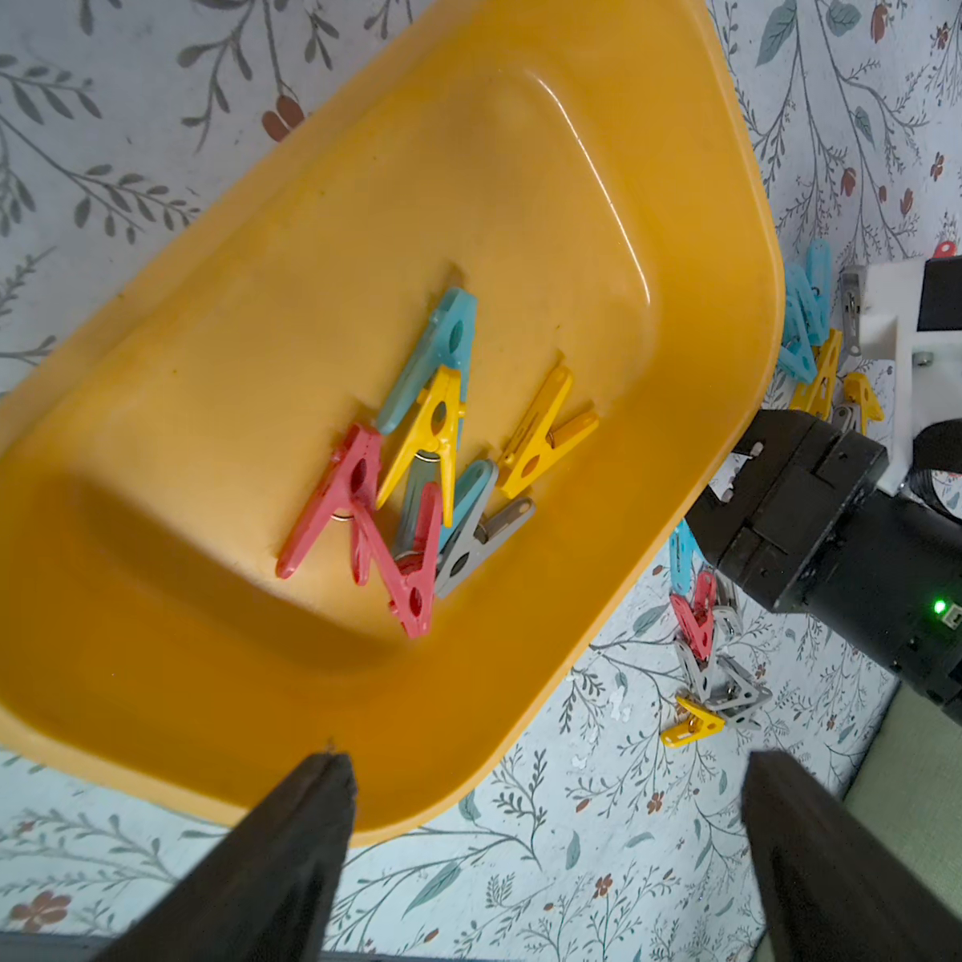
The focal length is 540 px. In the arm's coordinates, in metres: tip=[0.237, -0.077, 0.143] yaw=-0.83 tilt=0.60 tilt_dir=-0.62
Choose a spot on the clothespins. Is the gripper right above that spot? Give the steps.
Clothespins: at (411, 482)
Going straight down, the gripper lands at: (368, 527)
Gap right in the image ≈ 0.019 m
Gap up in the image ≈ 0.010 m
Image right, in the arm's axes = (cos(yaw), sin(yaw)) = (cos(-0.83), sin(-0.83)) = (0.675, -0.738)
Image up, in the arm's axes = (-sin(yaw), cos(yaw)) = (0.738, 0.675)
Move = gap right × image right + gap up × image up = 0.019 × (0.675, -0.738) + 0.010 × (0.738, 0.675) = (0.020, -0.007) m
New position = tip + move = (0.237, -0.077) + (0.020, -0.007) = (0.257, -0.084) m
Length of the move = √(0.020² + (-0.007)²) = 0.021 m
Lined up (within 0.02 m)? 0.021 ≥ 0.02, so no
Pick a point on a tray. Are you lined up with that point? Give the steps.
Tray: at (163, 543)
Going straight down, the gripper lands at: (368, 527)
Gap right in the image ≈ -0.058 m
Gap up in the image ≈ 0.007 m (measured parallel to the ground, though from here the point appears below the landing spot)
Image right, in the arm's axes = (cos(yaw), sin(yaw)) = (cos(-0.83), sin(-0.83)) = (0.675, -0.738)
Image up, in the arm's axes = (-sin(yaw), cos(yaw)) = (0.738, 0.675)
Move = gap right × image right + gap up × image up = -0.058 × (0.675, -0.738) + 0.007 × (0.738, 0.675) = (-0.034, 0.048) m
New position = tip + move = (0.237, -0.077) + (-0.034, 0.048) = (0.203, -0.029) m
Length of the move = √((-0.034)² + 0.048²) = 0.059 m
Lined up (within 0.02 m)? 0.059 ≥ 0.02, so no
